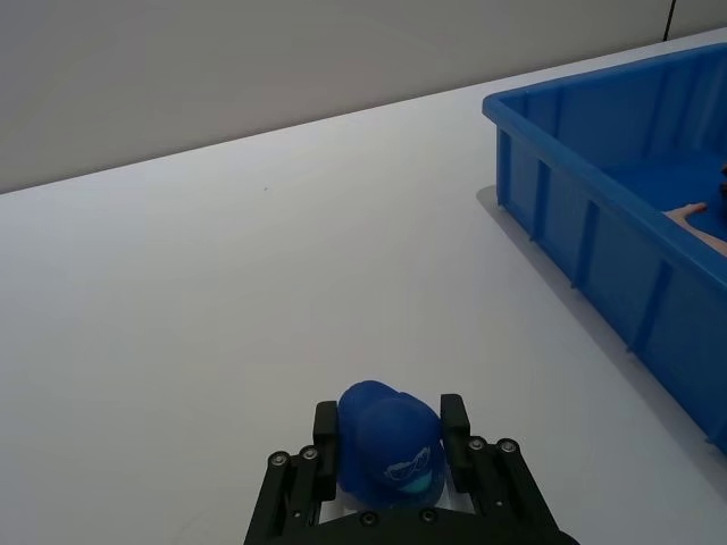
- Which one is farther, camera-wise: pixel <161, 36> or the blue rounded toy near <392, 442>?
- pixel <161, 36>
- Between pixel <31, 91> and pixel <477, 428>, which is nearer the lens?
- pixel <477, 428>
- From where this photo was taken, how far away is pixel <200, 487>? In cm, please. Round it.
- 18 centimeters
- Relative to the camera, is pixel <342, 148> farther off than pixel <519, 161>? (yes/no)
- yes
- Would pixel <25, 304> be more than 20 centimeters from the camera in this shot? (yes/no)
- yes
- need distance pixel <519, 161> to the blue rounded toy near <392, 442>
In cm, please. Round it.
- 18 centimeters
